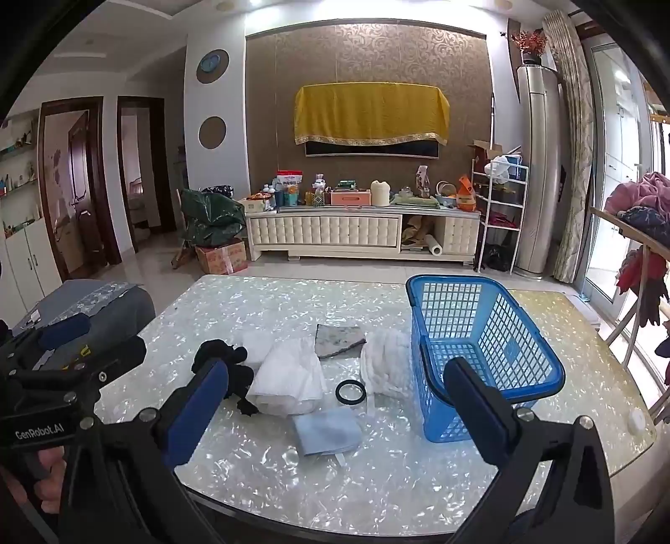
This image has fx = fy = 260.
Question: Compute the depth of the spot at [483, 100] in camera coordinates. Tell me briefly.
Answer: Roughly 1.38 metres.

Question: Distance of the spot at [143, 196] relative to the spot at [307, 97]? Tell me briefly.
Answer: I get 3.10 metres.

Question: checking depth order, the spot at [520, 102] or the spot at [374, 399] nearer the camera? Tell me briefly.
Answer: Looks like the spot at [374, 399].

